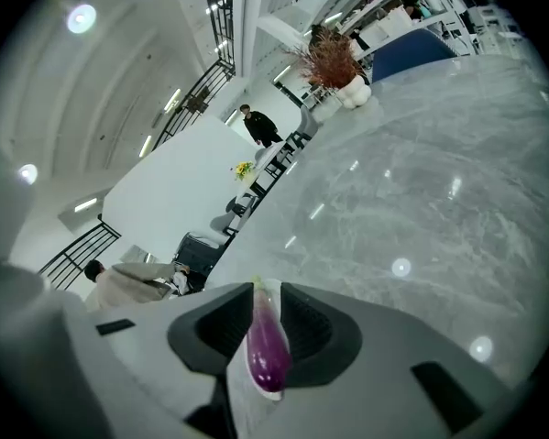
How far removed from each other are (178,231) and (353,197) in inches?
150.10

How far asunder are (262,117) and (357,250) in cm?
336.3

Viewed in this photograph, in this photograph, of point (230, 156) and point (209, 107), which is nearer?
point (230, 156)

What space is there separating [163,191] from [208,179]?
114.7cm

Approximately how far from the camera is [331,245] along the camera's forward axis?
0.20 metres

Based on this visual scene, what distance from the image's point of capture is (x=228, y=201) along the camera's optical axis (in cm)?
300.2

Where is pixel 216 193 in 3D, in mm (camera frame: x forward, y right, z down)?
(2890, -1273, -568)

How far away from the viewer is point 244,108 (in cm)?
243.4

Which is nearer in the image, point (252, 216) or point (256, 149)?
point (252, 216)

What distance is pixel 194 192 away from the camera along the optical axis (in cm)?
278.0

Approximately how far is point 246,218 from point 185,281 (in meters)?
2.20

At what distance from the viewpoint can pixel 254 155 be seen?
2.75 meters

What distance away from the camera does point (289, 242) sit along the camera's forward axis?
283mm

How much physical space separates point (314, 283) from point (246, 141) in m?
3.05

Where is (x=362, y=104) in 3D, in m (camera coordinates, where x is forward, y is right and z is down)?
(0.325, 0.285, -0.368)

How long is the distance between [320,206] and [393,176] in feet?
0.45

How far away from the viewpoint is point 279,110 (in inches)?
175.40

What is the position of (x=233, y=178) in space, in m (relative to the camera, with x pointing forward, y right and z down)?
(2.836, -0.883, -0.889)

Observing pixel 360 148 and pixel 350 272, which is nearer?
pixel 350 272

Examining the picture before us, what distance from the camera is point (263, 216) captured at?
48.0cm

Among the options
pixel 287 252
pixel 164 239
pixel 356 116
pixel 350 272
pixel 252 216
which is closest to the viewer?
pixel 350 272

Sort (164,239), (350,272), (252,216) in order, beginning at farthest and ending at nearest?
1. (164,239)
2. (252,216)
3. (350,272)

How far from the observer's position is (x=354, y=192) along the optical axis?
21.0 centimetres
